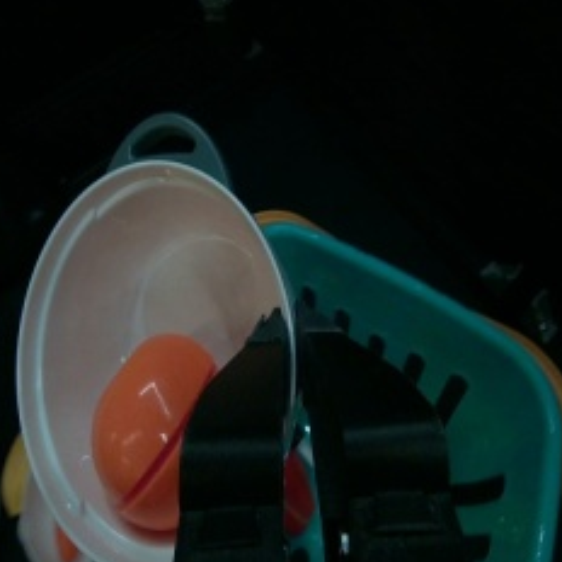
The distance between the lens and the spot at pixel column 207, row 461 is 71 mm.
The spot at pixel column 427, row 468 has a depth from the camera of 72 mm.
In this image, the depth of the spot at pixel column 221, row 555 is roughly 67 mm.
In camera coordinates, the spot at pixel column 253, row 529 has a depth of 70 mm.
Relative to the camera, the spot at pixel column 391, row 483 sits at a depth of 72 mm.
